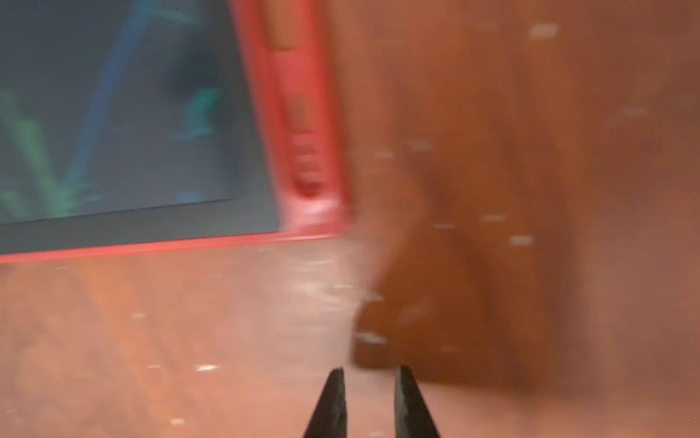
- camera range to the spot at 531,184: 8cm
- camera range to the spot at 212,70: 9cm
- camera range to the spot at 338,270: 10cm
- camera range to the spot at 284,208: 9cm
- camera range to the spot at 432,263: 9cm
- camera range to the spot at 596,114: 7cm
